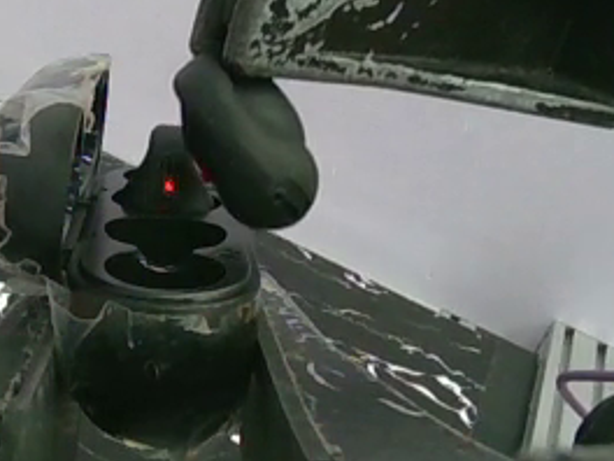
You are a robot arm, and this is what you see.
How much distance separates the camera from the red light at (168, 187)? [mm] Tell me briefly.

118 mm, roughly.

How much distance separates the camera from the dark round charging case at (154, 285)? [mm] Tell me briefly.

105 mm, roughly.

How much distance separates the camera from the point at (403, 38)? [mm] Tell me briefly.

134 mm, roughly.

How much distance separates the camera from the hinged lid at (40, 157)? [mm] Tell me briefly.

97 mm, roughly.

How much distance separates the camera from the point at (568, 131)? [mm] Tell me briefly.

817 mm, roughly.

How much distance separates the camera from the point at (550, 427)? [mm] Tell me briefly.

741 mm, roughly.

